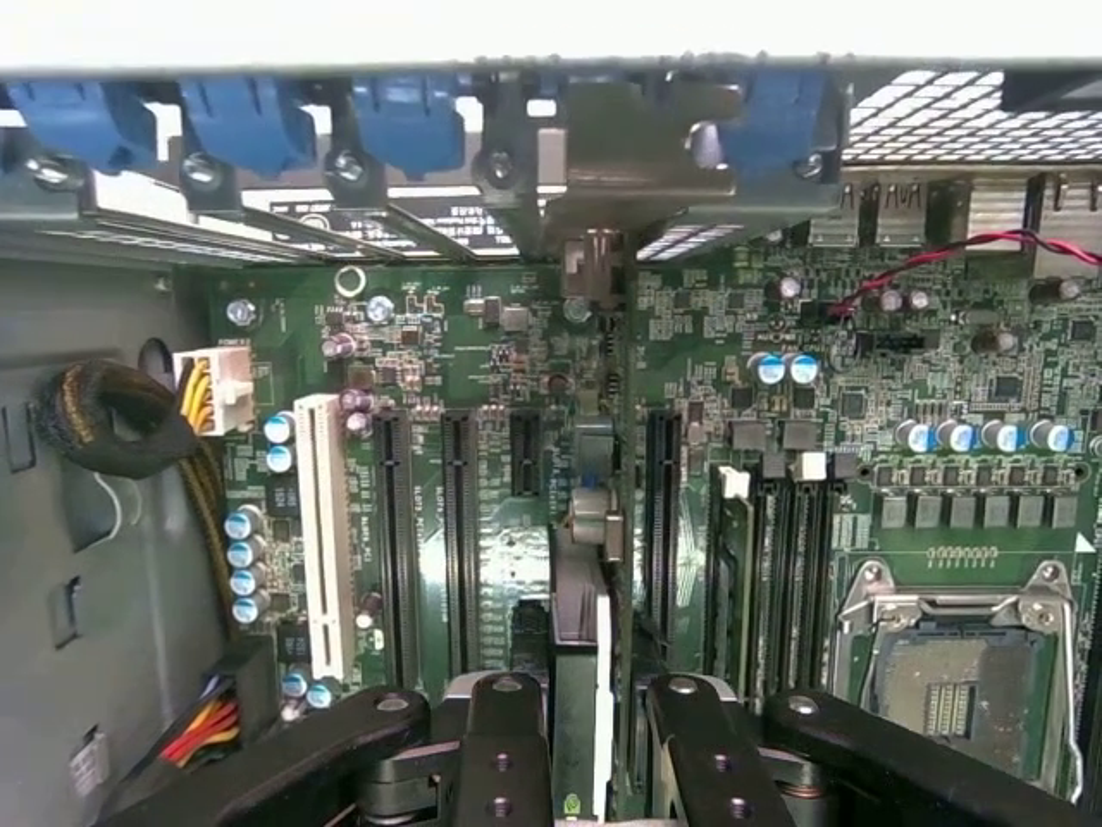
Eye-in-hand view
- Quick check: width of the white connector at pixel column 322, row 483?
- 1.3 cm
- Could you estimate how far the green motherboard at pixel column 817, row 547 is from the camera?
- 20.7 cm
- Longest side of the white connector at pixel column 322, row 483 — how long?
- 8.6 cm
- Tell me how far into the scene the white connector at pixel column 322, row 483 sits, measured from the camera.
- 19.7 cm
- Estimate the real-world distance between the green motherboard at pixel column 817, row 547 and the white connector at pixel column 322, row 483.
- 15.0 cm
